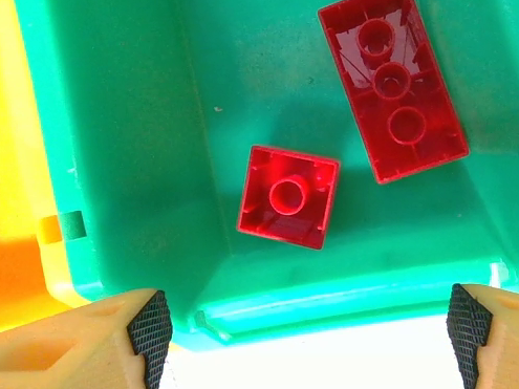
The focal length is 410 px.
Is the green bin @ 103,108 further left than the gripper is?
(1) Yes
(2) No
(1)
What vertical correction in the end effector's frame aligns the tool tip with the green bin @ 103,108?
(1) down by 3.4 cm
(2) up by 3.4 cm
(2)
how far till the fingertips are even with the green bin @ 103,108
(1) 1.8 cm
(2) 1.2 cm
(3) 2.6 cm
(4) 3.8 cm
(4)
